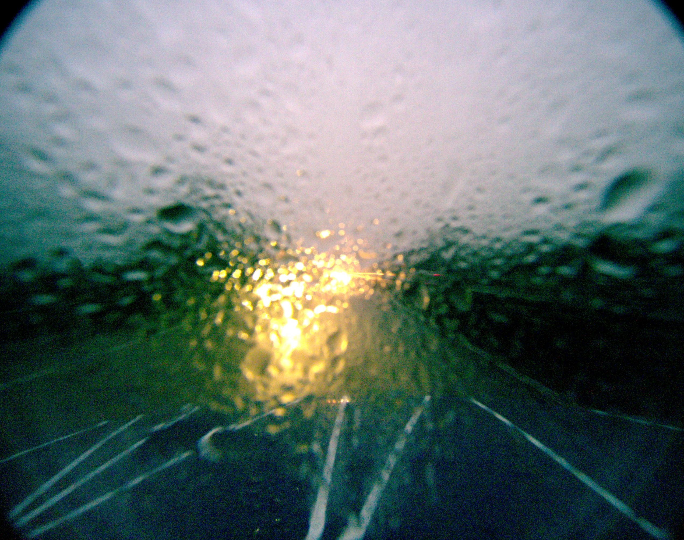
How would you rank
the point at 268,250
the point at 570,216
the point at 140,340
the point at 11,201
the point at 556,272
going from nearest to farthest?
the point at 140,340 → the point at 11,201 → the point at 556,272 → the point at 570,216 → the point at 268,250

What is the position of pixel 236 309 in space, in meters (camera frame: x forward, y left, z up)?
(11.97, 5.13, -1.91)

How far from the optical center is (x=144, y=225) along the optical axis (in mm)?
19042

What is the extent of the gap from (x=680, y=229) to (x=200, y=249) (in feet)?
108

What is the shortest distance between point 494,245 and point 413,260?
36.3 metres

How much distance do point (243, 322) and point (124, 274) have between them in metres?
10.9

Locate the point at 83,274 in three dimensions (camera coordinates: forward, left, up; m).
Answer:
(12.92, 13.40, -0.23)

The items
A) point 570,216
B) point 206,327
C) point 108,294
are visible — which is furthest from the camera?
point 570,216

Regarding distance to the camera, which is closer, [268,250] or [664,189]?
[664,189]

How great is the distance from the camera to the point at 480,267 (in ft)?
123

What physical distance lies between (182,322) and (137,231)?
1809cm

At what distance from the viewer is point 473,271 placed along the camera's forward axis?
1513 inches

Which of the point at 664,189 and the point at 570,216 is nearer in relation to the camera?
the point at 664,189

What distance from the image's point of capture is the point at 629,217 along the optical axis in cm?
2196

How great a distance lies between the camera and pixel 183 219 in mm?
20333

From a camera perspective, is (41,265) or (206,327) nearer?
(206,327)

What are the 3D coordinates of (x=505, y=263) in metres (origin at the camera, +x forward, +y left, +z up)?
(31.18, -21.05, 0.80)

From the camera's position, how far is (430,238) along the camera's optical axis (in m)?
49.8

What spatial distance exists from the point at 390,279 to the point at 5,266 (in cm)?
2163

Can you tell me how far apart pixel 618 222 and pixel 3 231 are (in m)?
41.5

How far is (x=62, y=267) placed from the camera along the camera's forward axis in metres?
12.0

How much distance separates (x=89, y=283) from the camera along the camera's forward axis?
13166 millimetres

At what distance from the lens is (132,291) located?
1446cm
